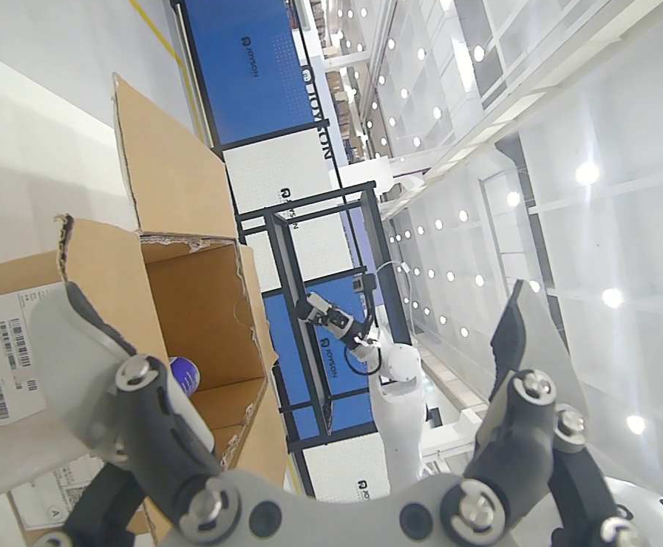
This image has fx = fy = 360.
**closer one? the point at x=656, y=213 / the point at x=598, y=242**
The point at x=656, y=213

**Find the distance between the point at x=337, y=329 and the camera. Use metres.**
0.70 m

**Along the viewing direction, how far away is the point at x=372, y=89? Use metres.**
7.00 m

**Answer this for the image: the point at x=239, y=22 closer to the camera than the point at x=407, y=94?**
Yes

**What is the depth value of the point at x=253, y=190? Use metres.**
3.40 m

